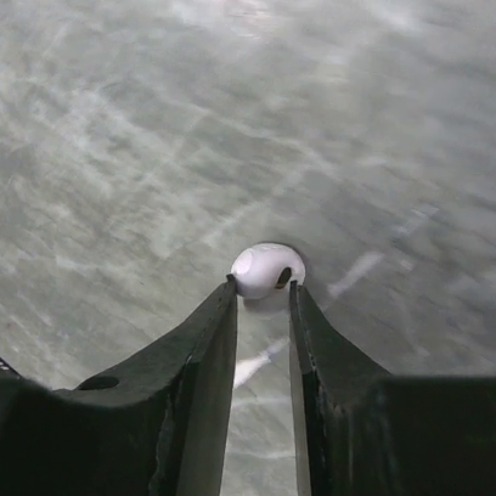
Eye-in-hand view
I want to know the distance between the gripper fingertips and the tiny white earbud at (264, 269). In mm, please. Approx. 8 millimeters
